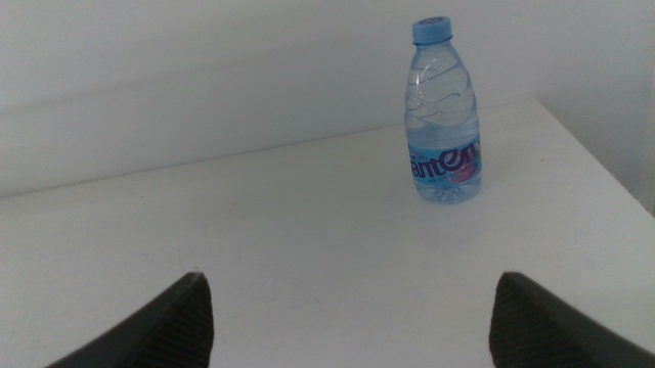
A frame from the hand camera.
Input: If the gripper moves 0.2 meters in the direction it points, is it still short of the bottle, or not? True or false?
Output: true
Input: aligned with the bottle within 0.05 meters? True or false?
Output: false
